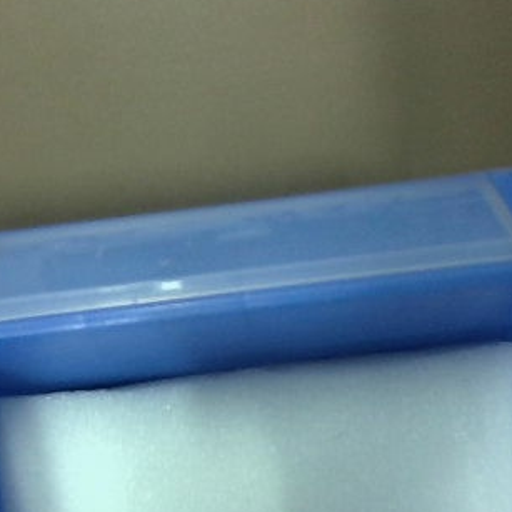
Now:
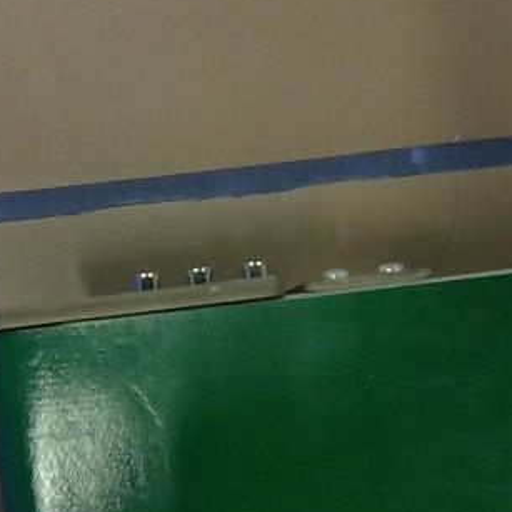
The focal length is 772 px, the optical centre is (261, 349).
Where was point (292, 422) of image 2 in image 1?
out of view
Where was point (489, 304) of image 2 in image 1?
out of view
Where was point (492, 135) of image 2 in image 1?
out of view
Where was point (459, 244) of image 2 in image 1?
out of view
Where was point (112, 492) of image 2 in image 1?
out of view
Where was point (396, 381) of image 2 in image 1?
out of view
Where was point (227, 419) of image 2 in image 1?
out of view
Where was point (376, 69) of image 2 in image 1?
out of view
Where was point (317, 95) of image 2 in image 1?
out of view
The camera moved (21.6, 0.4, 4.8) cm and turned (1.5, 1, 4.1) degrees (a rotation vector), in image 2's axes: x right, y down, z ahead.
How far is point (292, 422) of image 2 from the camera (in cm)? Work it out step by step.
In image 1: out of view, so can't triangulate
Depth ~ 19.6 cm
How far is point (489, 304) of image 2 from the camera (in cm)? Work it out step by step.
In image 1: out of view, so can't triangulate
Depth ~ 19.5 cm
